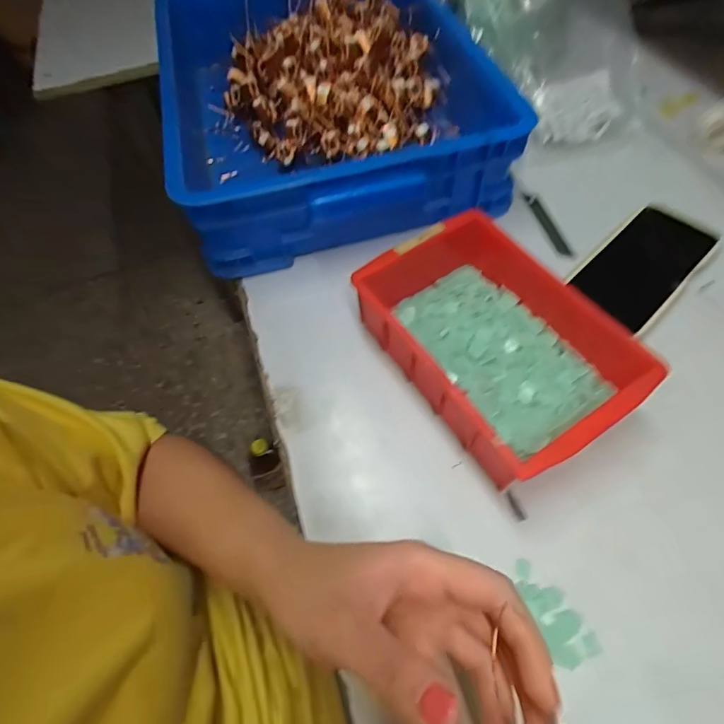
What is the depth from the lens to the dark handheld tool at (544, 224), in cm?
44.7
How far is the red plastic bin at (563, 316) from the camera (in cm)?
34.1
